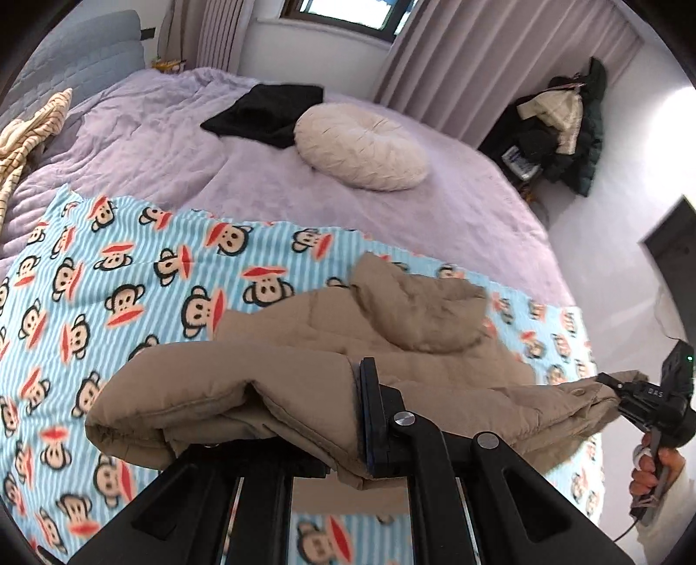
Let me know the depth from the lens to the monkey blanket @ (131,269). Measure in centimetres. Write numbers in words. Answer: thirty-two centimetres
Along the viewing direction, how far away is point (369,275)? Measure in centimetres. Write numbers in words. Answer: thirty-nine centimetres
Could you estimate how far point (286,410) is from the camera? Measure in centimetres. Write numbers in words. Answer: seven centimetres
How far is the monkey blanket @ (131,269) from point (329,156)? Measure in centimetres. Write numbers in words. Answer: forty-six centimetres
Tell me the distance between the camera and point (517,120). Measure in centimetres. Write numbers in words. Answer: one hundred twenty-one centimetres
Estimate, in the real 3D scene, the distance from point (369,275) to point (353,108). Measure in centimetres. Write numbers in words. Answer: fifty-seven centimetres
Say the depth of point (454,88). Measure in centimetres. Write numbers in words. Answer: one hundred sixteen centimetres
